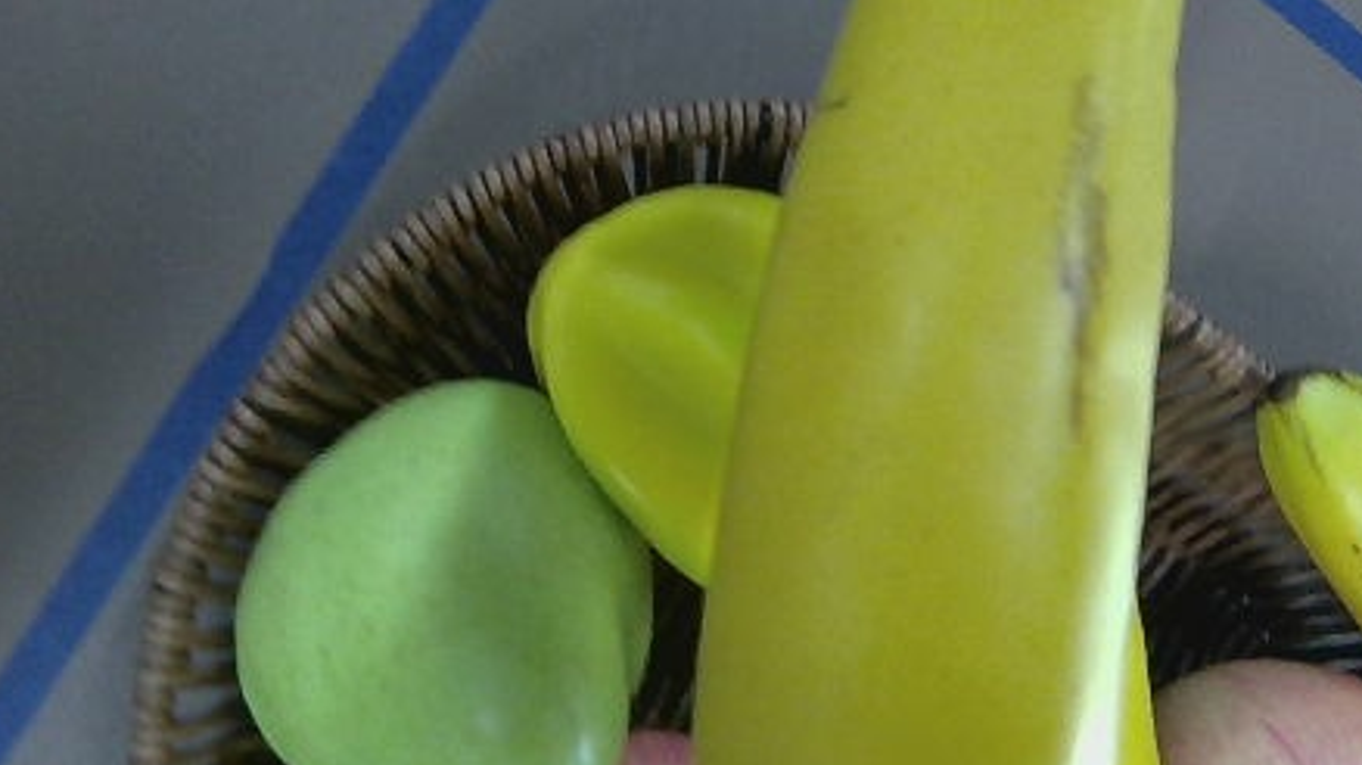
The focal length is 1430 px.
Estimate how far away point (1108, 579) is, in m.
0.123
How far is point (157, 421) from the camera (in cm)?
29.2
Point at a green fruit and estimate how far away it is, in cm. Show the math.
Pixel: (443, 589)
Endpoints: (272, 517), (630, 690)
Apparent size = sqrt((630 - 272)^2 + (690 - 517)^2) = 398 px
Real size ≈ 6.6 cm
Distance from the camera = focal length * real size / apparent size = 1430 * 6.6 / 398 = 23.7 cm
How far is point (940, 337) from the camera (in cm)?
12.5
